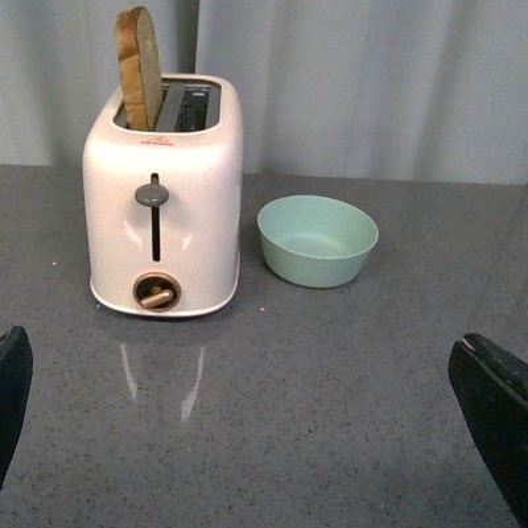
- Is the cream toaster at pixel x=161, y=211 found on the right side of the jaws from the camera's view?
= no
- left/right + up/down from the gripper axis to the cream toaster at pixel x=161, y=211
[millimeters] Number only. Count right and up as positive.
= (-29, -108)
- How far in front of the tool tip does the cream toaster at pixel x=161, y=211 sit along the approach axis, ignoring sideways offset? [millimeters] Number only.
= 269
